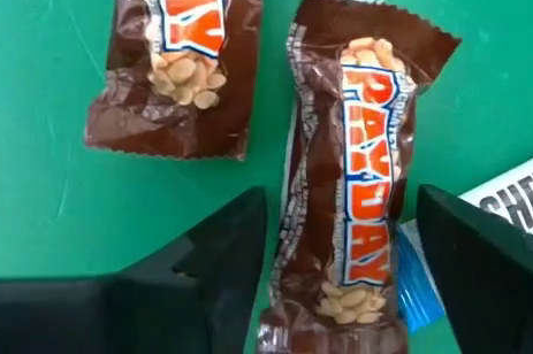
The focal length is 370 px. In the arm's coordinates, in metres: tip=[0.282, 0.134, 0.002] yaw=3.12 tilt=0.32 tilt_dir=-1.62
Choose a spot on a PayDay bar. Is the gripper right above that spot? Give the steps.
PayDay bar: pixel (343, 164)
Going straight down, the gripper lands at: (340, 209)
Offset right in the image: about -0.002 m
Offset up in the image: about 0.016 m
Image right, in the arm's axes = (cos(yaw), sin(yaw)) = (cos(3.12), sin(3.12)) = (-1.000, 0.022)
Image up, in the arm's axes = (-sin(yaw), cos(yaw)) = (-0.022, -1.000)
Move = offset right * image right + offset up * image up = -0.002 * (-1.000, 0.022) + 0.016 * (-0.022, -1.000) = (0.002, -0.016) m
Goal = tip + move = (0.282, 0.134) + (0.002, -0.016) = (0.284, 0.118) m
Distance to move = sqrt(0.002^2 + (-0.016)^2) = 0.016 m
Lined up (within 0.02 m)? 0.016 < 0.02, so yes
